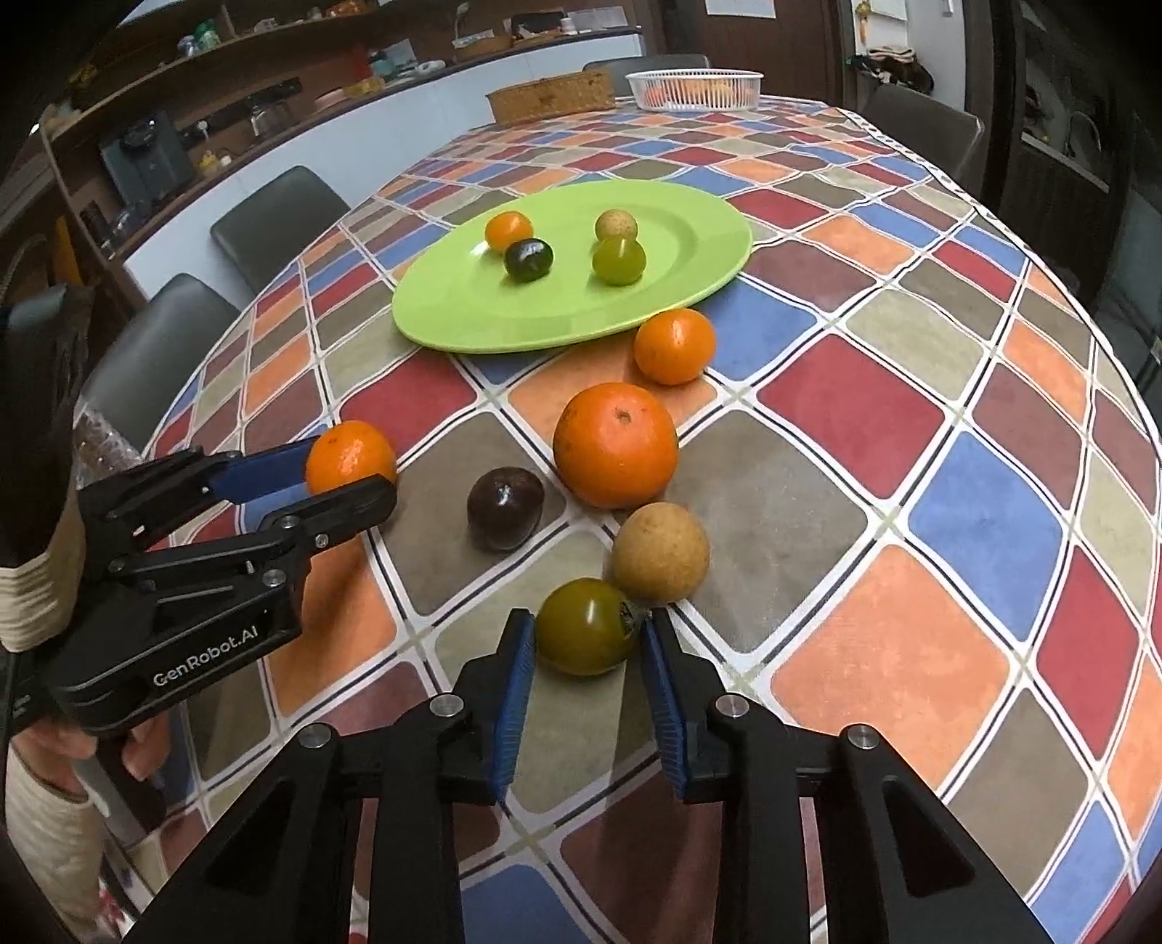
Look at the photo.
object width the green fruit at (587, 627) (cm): 2.7
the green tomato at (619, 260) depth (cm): 20.5
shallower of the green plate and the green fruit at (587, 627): green fruit
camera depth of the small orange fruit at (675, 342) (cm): 16.0
